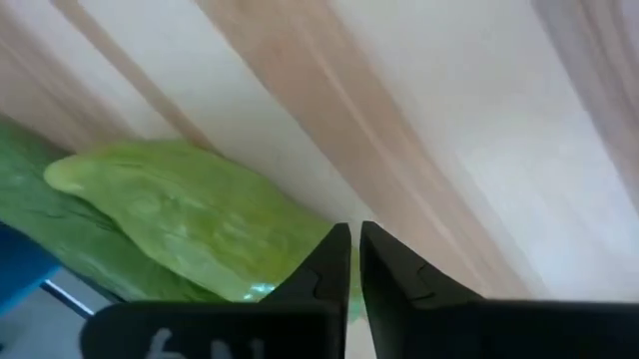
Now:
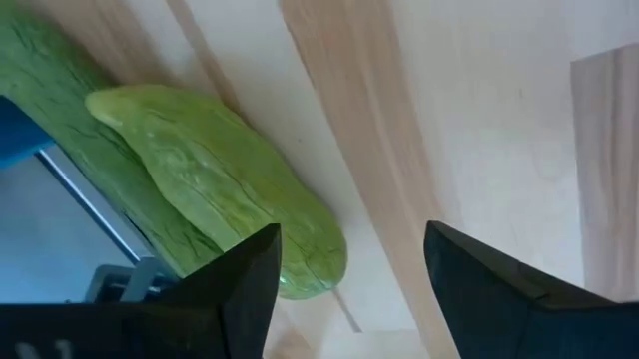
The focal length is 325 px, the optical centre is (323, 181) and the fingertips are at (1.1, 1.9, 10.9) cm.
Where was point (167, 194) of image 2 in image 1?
[150, 252]
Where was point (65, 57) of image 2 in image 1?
[18, 145]
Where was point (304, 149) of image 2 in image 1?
[287, 166]
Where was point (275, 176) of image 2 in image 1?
[263, 198]
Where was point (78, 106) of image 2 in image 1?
[40, 187]
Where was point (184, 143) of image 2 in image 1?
[153, 184]
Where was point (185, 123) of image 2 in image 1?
[152, 165]
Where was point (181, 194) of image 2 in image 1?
[164, 246]
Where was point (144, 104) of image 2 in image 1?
[104, 158]
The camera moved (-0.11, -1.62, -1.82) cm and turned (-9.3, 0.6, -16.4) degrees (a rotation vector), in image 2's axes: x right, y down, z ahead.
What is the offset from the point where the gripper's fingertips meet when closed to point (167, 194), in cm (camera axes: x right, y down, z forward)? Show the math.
Match in image 1: (150, 252)
Lens distortion: small
With the camera's turn undone = (150, 252) rotated by (9.3, -0.6, 16.4) degrees = (142, 148)
Parallax in y = 148 − 194 = -46 px
Pixels from centre = 148 − 181 = -33 px
Depth = (focal length × move down − pixels from centre × move ahead) / parallax = (325 × (-1.62) − (-33) × (-1.82)) / (-46) = (-526.5 − 60.06) / (-46) = -586.56 / (-46) = 12.8 cm
Right of the camera = (x − centre x) × depth / focal length = (167 − 323) × 12.8 / 325 = -6.1 cm
Down from the camera = (y − centre y) × depth / focal length = (194 − 181) × 12.8 / 325 = 0.5 cm
From the fingertips = (right, down, depth) − fingertips = (-6.1, 0.5, 12.8) − (1.1, 1.9, 10.9) = (-7.2, -1.4, 1.9) cm
Between the fingers? no
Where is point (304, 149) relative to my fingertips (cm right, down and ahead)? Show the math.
Match in image 1: (287, 166)
Lens distortion: small
With the camera's turn undone = (287, 166) rotated by (9.3, -0.6, 16.4) degrees = (296, 103)
Parallax in y = 103 − 149 = -46 px
Pixels from centre = 103 − 181 = -78 px
Depth = (focal length × move down − pixels from centre × move ahead) / parallax = (325 × (-1.62) − (-78) × (-1.82)) / (-46) = (-526.5 − 141.96) / (-46) = -668.46 / (-46) = 14.5 cm
Right of the camera = (x − centre x) × depth / focal length = (304 − 323) × 14.5 / 325 = -0.8 cm
Down from the camera = (y − centre y) × depth / focal length = (149 − 181) × 14.5 / 325 = -1.4 cm
From the fingertips = (right, down, depth) − fingertips = (-0.8, -1.4, 14.5) − (1.1, 1.9, 10.9) = (-1.9, -3.3, 3.6) cm
Between the fingers? no
